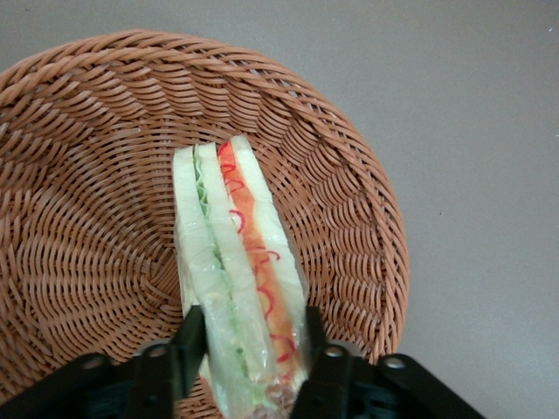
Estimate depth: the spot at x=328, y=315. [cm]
Approx. 25.3 cm.
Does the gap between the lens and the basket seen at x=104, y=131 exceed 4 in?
Yes.
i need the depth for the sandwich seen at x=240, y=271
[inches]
Approx. 6.2 in.
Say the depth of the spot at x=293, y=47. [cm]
Approx. 23.8 cm.
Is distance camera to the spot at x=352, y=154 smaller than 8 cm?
No.
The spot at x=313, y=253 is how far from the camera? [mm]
Approx. 244 mm.
